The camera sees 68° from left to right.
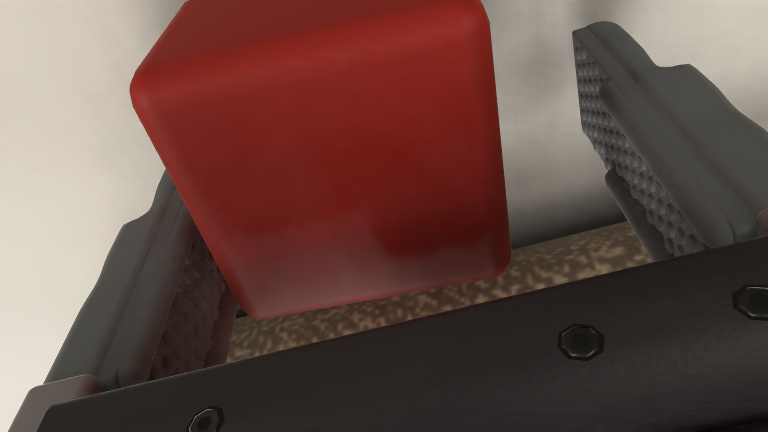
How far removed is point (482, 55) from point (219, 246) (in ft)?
0.183

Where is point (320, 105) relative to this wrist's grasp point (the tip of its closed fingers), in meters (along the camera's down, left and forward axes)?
(0.005, 0.013, -0.066)

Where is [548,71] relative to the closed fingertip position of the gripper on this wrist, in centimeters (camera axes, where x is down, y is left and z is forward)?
(-1.8, -4.3, 0.7)

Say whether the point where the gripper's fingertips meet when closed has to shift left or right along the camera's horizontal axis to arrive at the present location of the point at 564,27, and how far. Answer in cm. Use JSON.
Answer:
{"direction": "right", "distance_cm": 4.5}

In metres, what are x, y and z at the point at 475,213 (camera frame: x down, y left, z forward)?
(0.000, -0.016, 0.100)

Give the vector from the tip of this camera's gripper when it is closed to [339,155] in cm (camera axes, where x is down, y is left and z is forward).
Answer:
(1.2, 1.0, -6.0)

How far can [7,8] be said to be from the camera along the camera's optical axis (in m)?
0.142

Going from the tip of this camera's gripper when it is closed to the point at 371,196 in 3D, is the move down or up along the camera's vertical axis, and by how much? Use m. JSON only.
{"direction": "down", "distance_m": 0.019}

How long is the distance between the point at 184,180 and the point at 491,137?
5.0 centimetres

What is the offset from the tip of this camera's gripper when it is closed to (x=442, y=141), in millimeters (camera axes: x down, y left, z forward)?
(10, -6, -61)

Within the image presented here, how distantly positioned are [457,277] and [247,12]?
0.198 ft

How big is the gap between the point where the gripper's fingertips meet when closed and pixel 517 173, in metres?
0.048

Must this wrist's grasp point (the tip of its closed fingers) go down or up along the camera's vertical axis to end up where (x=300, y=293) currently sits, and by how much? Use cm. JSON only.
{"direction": "down", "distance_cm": 3.7}

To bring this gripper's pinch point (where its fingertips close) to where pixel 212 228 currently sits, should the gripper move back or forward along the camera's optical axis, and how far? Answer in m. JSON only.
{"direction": "back", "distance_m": 0.052}

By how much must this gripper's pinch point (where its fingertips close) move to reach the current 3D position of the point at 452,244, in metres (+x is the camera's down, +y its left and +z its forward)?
(0.027, -0.009, -0.047)

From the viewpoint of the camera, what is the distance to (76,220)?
7.21 inches

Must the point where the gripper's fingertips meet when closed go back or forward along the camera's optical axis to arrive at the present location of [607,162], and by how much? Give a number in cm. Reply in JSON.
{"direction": "back", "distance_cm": 1.8}

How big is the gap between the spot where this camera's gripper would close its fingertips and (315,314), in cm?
6.6

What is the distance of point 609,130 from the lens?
125 millimetres

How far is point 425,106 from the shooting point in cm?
8.7
